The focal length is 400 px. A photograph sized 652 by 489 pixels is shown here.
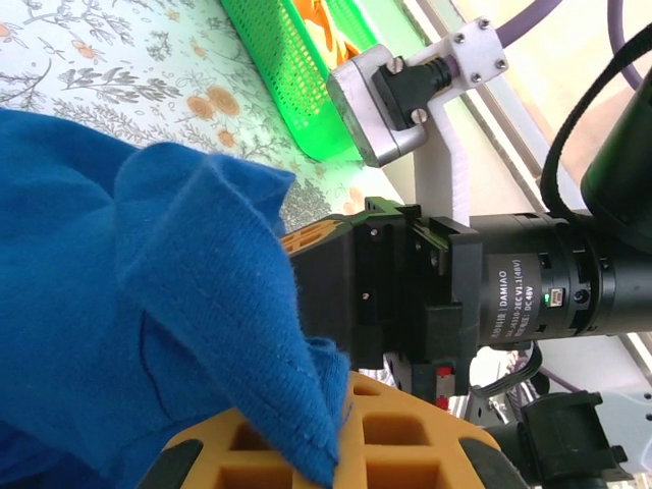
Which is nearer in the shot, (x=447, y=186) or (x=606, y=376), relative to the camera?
(x=447, y=186)

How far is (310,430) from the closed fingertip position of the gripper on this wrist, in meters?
0.03

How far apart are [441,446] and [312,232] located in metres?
0.11

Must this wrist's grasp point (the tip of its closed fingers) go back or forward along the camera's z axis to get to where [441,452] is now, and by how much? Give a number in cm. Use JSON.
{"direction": "back", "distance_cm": 3.5}

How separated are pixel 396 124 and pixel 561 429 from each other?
37.5cm

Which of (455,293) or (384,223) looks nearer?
(455,293)

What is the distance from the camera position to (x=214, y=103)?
1.375ft

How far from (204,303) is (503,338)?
13.0 centimetres

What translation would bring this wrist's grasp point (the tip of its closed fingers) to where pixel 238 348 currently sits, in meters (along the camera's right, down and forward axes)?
(-0.015, -0.018, -0.030)

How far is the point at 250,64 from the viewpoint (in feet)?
1.66

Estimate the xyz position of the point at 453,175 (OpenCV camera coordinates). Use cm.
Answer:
(4.7, -2.4, 14.1)

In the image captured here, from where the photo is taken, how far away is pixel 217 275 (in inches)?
2.61

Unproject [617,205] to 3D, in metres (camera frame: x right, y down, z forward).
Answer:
(0.102, -0.014, 0.136)

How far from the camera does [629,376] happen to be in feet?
2.27

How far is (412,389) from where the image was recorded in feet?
0.45

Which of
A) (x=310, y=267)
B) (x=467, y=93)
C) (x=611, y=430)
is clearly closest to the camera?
(x=310, y=267)

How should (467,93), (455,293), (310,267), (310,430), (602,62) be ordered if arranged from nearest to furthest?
(310,430)
(455,293)
(310,267)
(602,62)
(467,93)

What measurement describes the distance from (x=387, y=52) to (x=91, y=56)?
30.2 cm

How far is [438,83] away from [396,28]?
64.8 cm

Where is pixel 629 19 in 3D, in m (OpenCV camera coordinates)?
(0.419, -0.306, 0.543)

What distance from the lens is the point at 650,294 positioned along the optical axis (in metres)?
0.15

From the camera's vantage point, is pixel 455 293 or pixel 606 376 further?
pixel 606 376

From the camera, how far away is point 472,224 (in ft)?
0.54

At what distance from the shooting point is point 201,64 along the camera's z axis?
1.425 ft

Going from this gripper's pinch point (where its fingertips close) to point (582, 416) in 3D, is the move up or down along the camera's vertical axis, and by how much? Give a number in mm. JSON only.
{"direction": "down", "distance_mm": 125}

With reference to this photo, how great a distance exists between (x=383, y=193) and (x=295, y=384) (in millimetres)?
574

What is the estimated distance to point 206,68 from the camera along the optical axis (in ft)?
1.43
